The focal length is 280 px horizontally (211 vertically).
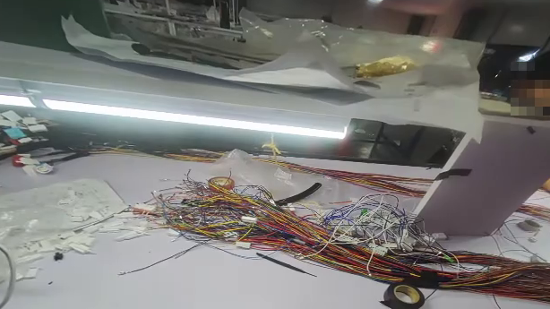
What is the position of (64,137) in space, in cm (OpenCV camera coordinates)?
(-53.2, -4.1, 86.0)

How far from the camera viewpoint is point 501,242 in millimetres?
555

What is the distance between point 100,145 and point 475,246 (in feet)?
3.25

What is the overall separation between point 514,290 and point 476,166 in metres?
0.32

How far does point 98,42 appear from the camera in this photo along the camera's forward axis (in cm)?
35.1

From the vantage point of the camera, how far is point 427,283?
40.1 cm

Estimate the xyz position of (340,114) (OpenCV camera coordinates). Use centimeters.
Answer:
(6.8, -5.1, 30.3)

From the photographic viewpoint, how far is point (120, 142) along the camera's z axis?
2.843 ft

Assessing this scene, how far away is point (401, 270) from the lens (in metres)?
0.43

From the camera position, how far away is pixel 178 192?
2.220ft

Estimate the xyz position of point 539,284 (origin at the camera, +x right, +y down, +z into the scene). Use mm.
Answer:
(500, 315, 407)

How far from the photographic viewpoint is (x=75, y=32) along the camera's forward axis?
0.35 meters

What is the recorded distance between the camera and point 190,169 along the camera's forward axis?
30.64 inches

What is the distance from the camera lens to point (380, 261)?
0.45 m
